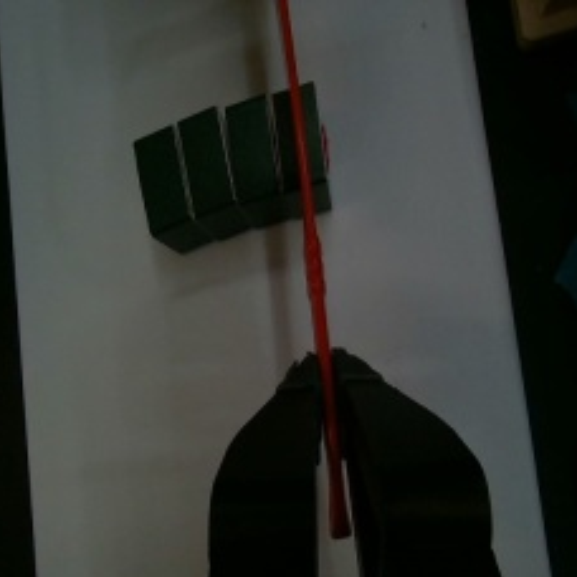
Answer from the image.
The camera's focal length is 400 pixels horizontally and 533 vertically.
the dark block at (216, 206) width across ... 2.0 cm
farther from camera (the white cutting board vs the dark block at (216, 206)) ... the white cutting board
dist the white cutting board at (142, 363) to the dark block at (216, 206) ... 8.6 cm
